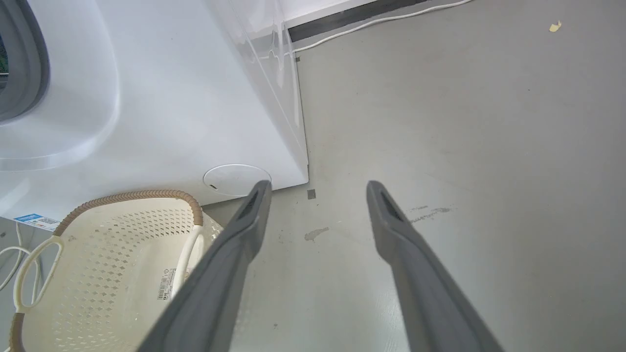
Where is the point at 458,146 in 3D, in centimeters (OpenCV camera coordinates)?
(28.0, -4.9, 44.8)

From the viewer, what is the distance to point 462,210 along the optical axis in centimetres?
39.1

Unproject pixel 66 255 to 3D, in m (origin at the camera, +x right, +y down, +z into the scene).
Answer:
(-0.417, 0.143, 0.389)

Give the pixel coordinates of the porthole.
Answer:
[29, 63]

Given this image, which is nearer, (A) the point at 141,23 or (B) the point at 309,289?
(A) the point at 141,23

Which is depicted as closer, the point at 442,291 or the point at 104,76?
the point at 442,291

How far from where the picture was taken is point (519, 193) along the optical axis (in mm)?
380

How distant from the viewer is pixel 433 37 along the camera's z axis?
605mm

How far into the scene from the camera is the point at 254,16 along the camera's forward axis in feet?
1.07

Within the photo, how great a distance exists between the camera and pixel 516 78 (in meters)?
0.49

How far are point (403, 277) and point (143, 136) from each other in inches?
13.44

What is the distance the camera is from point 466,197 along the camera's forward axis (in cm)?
40.1

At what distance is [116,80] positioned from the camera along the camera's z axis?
0.24m

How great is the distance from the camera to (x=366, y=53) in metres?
0.64

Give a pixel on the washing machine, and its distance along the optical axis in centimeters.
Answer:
(147, 98), 25.4 centimeters

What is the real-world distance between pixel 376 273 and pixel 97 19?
17.49 inches

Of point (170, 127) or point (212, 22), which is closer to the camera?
point (212, 22)

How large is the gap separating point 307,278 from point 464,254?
0.25 meters

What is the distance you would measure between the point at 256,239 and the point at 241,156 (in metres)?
0.29
